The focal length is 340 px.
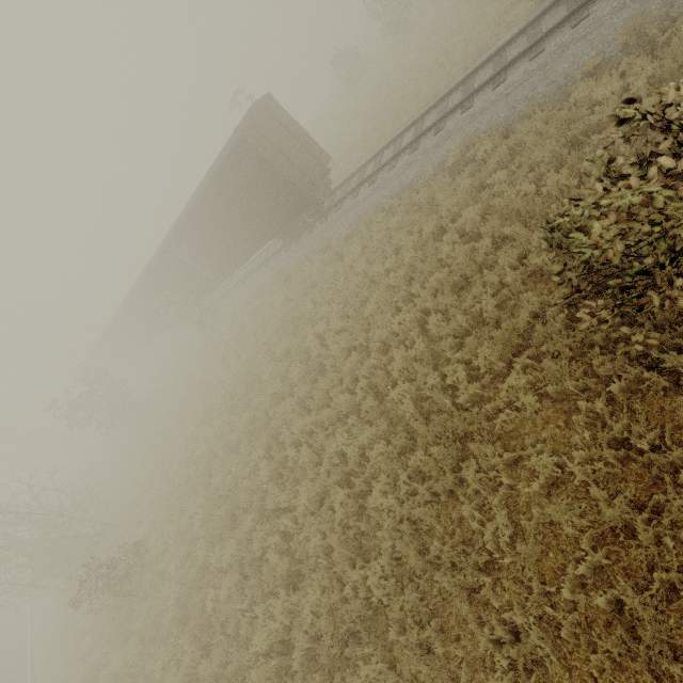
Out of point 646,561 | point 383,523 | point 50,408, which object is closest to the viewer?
point 646,561

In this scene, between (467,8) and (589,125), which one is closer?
(589,125)

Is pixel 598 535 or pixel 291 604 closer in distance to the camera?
pixel 598 535

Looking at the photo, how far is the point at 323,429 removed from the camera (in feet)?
30.0

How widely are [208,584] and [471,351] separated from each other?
8.91 meters

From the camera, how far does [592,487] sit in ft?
13.7

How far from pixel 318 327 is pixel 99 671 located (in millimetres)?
13025

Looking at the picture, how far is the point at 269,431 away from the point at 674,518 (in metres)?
8.75

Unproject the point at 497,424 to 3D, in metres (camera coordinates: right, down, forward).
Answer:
(2.48, 1.31, 5.43)

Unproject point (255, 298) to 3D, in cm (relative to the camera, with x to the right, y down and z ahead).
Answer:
(-492, -247, 1955)

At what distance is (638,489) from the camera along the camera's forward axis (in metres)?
4.12

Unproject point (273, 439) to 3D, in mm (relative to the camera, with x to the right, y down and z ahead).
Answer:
(-2006, 2891, 10109)

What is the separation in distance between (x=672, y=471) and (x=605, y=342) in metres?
1.91

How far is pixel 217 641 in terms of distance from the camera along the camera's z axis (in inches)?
312

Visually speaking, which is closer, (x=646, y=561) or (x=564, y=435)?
(x=646, y=561)

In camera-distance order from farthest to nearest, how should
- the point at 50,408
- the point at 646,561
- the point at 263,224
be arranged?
the point at 50,408, the point at 263,224, the point at 646,561

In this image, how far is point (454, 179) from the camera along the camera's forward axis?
10.5 metres

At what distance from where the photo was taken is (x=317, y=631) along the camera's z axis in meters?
6.11

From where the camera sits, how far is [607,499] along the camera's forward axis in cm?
417

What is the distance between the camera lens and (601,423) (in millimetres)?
4727

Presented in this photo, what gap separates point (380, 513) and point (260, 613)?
138 inches

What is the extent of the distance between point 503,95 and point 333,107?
27226 millimetres
